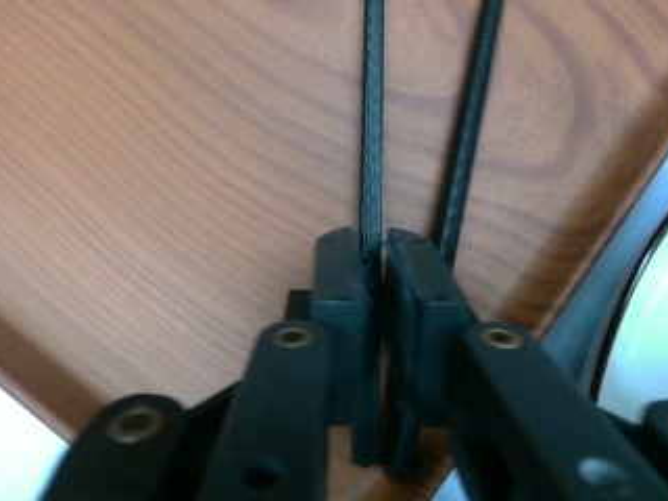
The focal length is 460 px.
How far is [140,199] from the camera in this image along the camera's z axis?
0.374 ft

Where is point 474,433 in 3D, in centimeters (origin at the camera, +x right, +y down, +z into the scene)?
(2.1, 2.7, 6.7)

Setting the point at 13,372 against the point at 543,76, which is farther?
the point at 543,76

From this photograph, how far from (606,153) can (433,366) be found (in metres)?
0.083

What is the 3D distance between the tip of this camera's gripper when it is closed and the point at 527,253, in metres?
0.041

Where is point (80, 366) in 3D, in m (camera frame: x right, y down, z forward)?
(-0.061, 0.028, 0.108)

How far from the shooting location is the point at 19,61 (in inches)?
4.61

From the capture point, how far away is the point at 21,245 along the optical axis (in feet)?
0.366

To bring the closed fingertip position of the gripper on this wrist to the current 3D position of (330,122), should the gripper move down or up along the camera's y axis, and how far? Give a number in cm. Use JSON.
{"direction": "up", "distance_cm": 4.0}

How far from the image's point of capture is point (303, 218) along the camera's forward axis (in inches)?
4.52

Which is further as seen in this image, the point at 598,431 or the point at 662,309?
the point at 662,309

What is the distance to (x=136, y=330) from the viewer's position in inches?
4.33

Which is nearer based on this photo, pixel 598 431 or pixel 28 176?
pixel 598 431

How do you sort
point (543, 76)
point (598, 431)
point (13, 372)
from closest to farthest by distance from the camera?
point (598, 431)
point (13, 372)
point (543, 76)

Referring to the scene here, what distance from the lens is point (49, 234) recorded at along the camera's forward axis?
4.41 inches

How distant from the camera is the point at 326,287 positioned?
0.077 metres

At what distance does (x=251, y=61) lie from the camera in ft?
0.391

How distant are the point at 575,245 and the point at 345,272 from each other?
0.065 metres

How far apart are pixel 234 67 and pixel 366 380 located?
3.38 inches

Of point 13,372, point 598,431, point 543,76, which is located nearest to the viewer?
point 598,431

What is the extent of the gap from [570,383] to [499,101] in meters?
0.084

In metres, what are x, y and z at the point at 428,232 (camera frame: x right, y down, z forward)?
(0.024, -0.005, 0.115)

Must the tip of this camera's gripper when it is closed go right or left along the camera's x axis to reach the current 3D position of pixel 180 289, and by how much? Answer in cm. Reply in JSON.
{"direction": "left", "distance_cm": 4.6}

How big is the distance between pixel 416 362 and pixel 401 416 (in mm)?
16

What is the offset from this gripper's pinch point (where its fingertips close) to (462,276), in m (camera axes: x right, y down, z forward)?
(0.024, 0.000, 0.001)

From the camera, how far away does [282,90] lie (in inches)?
4.66

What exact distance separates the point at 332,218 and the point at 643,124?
0.087 metres
